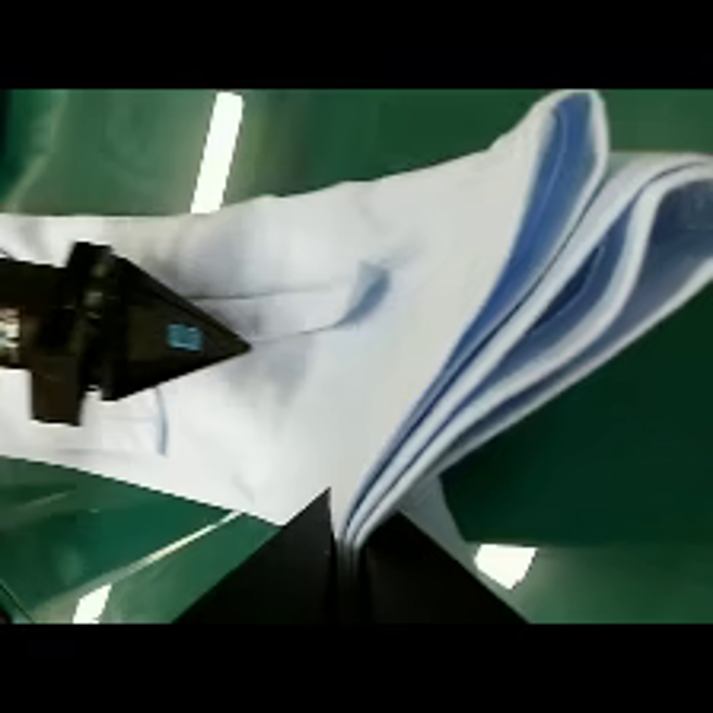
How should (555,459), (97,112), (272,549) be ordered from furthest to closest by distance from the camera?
(97,112)
(555,459)
(272,549)

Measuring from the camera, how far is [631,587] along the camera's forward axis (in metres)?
0.29

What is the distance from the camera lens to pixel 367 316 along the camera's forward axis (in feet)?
1.10

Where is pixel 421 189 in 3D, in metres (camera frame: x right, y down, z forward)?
(0.049, -0.090, 0.316)

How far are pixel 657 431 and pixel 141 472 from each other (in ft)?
0.95

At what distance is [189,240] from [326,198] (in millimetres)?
85

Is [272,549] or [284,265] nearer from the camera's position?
[272,549]

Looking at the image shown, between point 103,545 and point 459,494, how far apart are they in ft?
0.87

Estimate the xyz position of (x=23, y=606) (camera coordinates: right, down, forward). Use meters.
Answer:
(-0.218, 0.161, 0.558)

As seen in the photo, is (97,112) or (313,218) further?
(97,112)

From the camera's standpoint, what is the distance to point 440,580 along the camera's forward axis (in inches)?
4.69

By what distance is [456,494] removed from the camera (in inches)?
13.30

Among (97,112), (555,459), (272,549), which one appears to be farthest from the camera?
(97,112)

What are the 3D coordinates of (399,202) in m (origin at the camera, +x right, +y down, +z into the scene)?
(0.040, -0.086, 0.322)

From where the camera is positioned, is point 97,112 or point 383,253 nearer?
point 383,253

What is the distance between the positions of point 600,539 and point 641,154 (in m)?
0.15

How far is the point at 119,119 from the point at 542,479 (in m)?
0.35

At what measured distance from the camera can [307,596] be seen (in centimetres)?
11.5

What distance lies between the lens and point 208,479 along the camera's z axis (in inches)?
16.19

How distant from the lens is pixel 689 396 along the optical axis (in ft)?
0.89

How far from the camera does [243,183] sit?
40.6 centimetres

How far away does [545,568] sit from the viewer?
1.024 ft

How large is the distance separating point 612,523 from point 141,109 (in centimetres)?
36.7
